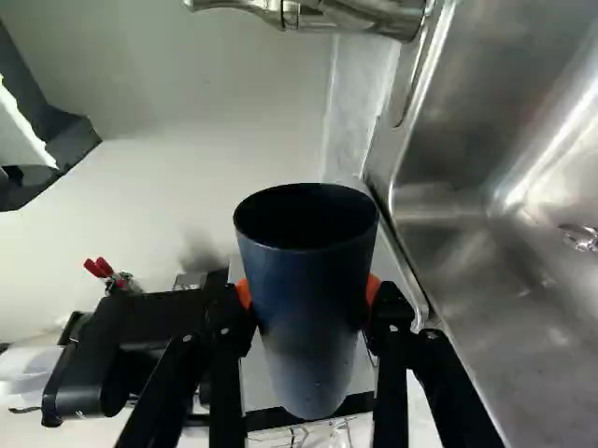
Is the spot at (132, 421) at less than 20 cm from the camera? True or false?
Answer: true
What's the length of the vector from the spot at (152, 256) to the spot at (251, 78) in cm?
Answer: 57.0
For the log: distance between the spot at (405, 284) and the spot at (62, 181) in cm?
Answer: 70.6
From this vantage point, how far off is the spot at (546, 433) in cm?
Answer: 19.3
